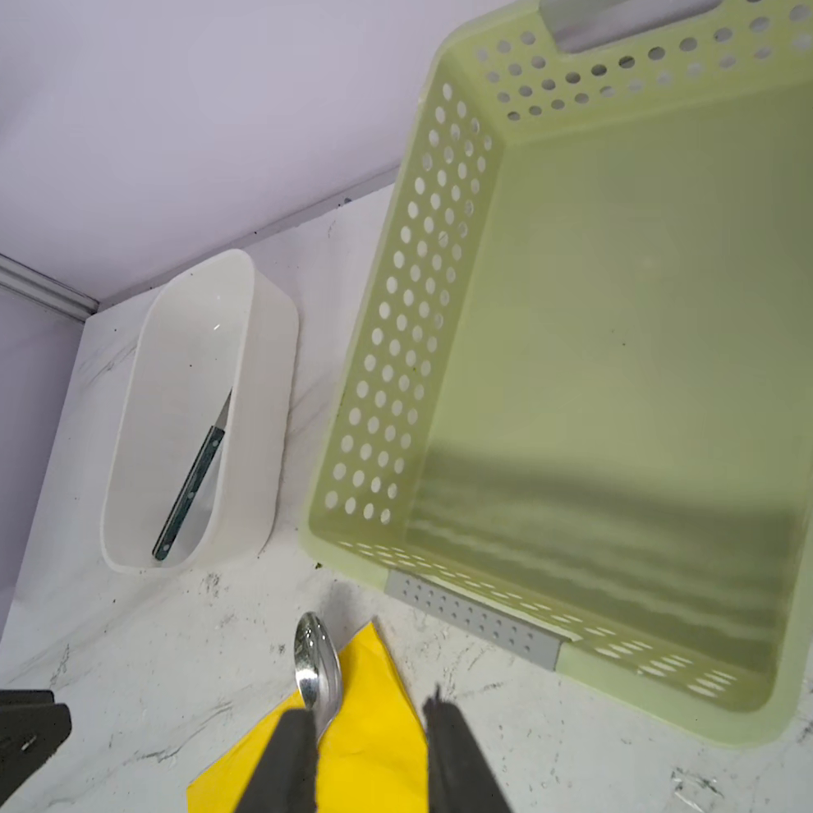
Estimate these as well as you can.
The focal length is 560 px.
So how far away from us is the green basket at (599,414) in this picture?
About 28.9 centimetres from the camera.

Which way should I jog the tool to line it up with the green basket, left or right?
Should be right.

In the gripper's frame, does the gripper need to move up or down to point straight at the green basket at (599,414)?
The gripper should go down.

